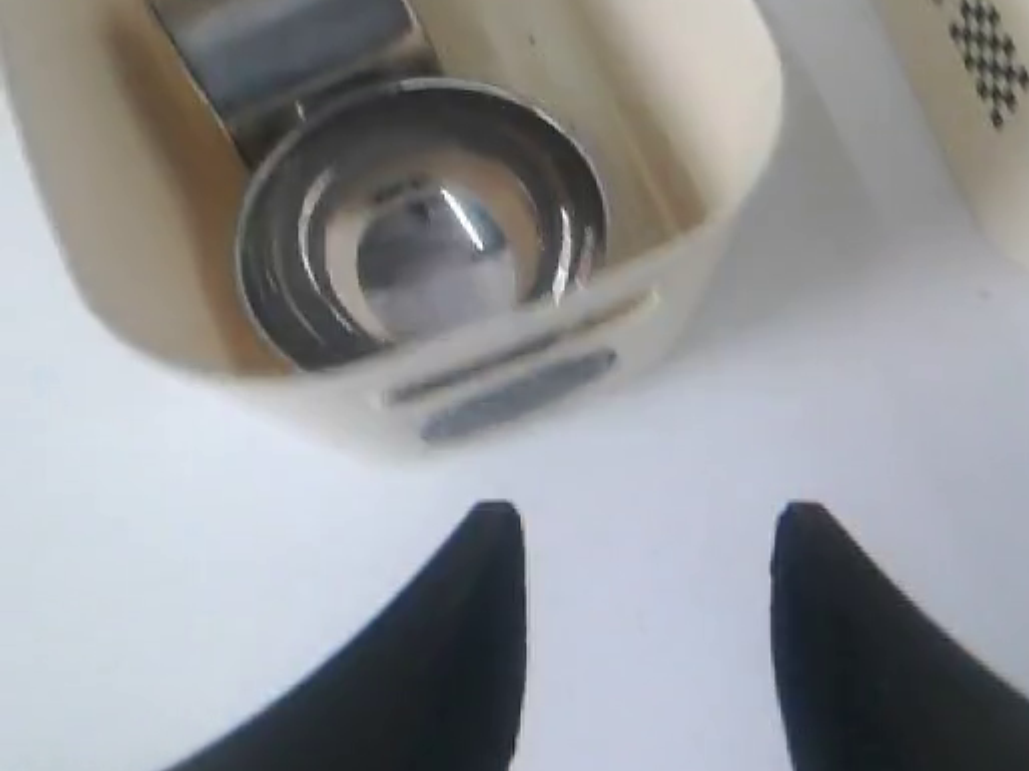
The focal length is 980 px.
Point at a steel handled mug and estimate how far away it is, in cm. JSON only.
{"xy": [305, 25], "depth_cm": 33.9}
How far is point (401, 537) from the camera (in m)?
0.358
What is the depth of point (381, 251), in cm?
36.6
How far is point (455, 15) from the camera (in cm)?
42.6
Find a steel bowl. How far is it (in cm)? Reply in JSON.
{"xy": [429, 209], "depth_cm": 36.5}
